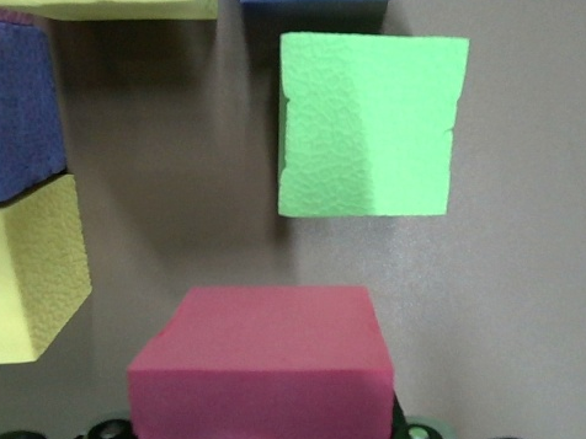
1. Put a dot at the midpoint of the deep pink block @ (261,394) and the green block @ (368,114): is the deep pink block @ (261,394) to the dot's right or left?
left
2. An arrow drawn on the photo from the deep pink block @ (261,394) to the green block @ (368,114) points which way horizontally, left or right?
right
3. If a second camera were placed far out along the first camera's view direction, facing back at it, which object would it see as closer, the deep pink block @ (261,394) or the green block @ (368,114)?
the green block
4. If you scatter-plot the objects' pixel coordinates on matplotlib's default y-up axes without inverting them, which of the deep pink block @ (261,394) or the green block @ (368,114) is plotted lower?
the green block
